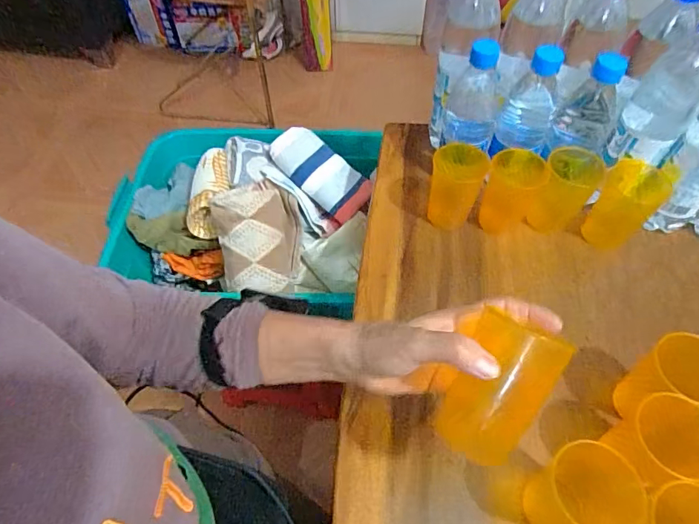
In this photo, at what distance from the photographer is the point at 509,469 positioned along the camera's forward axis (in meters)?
0.41

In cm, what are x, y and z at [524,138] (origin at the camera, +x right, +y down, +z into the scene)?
(22.5, -15.9, 59.1)

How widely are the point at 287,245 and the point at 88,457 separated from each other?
543 mm

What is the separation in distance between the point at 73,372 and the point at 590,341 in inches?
18.39

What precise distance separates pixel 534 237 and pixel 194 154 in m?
0.70

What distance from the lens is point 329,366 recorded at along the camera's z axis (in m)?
0.36

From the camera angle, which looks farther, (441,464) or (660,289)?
(660,289)

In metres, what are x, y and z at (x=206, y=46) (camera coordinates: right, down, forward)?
(-0.633, -0.955, 2.028)

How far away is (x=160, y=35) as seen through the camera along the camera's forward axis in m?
2.08

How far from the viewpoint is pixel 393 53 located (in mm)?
2149

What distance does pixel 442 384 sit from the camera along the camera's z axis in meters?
0.35

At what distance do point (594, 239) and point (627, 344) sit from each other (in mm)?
139

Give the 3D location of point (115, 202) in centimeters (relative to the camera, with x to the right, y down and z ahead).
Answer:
(-40.2, -10.3, 78.7)

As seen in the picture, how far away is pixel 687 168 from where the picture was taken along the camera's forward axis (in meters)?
0.49

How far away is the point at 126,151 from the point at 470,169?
5.151ft

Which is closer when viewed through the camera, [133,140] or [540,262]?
[540,262]

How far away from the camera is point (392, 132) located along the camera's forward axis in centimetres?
67.8

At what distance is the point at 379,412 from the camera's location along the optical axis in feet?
1.41

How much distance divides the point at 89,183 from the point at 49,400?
181.3 centimetres

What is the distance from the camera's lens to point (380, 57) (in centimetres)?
216.8

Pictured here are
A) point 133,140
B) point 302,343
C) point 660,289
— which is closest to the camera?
point 302,343

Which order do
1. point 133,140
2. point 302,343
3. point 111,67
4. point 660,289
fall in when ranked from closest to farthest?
point 302,343 < point 660,289 < point 133,140 < point 111,67

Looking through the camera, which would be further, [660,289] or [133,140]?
[133,140]
